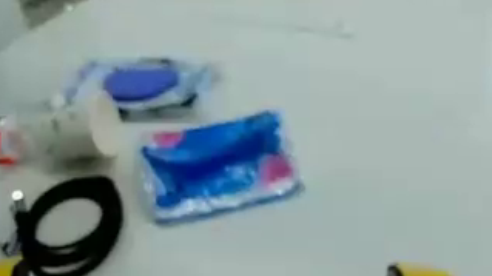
Q: will need to grip the soft blue packet near (x=222, y=167), how wide is it
Measure in millimetres.
A: 133
